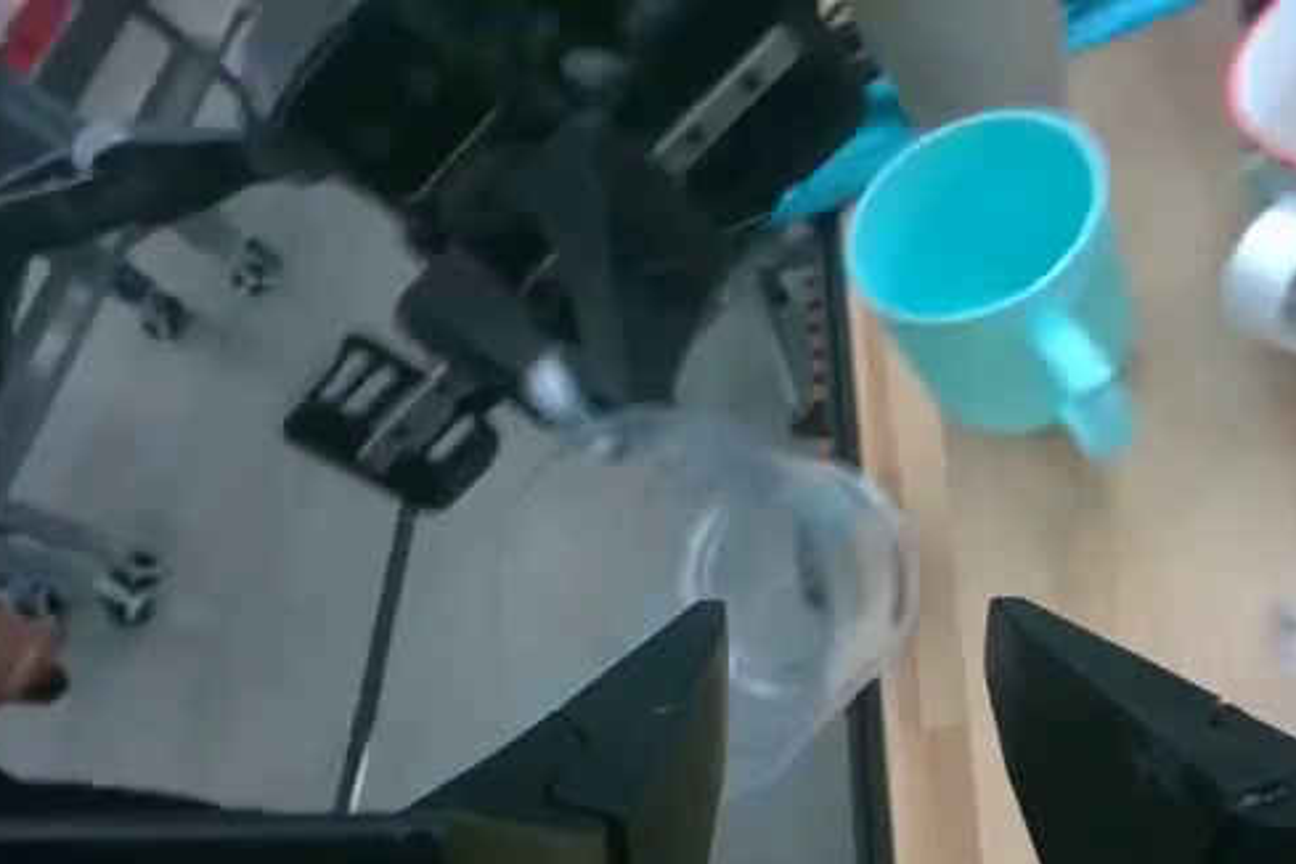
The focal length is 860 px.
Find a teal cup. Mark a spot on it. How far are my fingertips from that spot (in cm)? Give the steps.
Where the fingertips would meet: pixel (857, 628), depth ≈ 10.9 cm
Teal cup: pixel (987, 269), depth ≈ 32.0 cm
Forward = object depth - fingertip depth = 32.0 - 10.9 = 21.1 cm
Right of the fingertips ≈ 6.9 cm
Down from the fingertips ≈ -9.8 cm
Distance = sqrt(forward^2 + right^2 + down^2) = sqrt(21.1^2 + 6.9^2 + (-9.8)^2) = 24.3 cm
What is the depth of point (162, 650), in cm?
240.0
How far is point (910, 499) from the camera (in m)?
0.516
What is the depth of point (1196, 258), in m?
0.333
